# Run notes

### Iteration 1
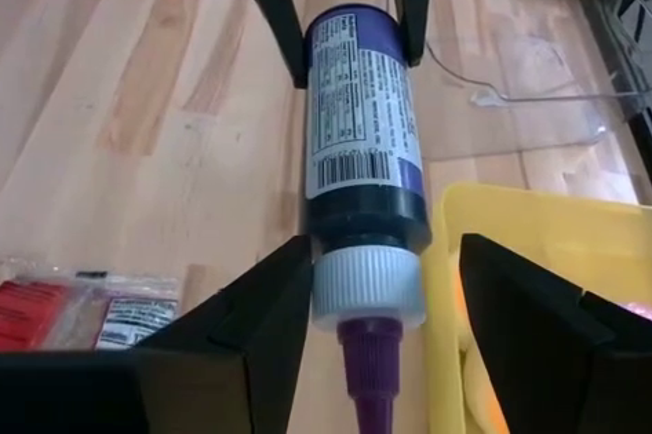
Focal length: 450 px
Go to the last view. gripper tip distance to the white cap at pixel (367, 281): 1.7 centimeters

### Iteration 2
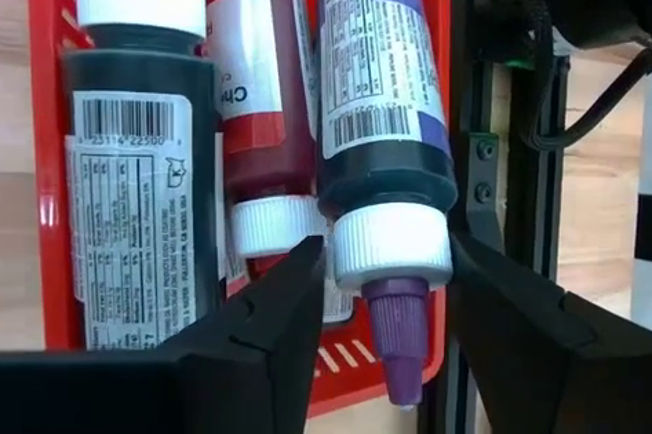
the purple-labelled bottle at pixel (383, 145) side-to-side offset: 0.4 centimeters left
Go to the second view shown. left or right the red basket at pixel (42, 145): left
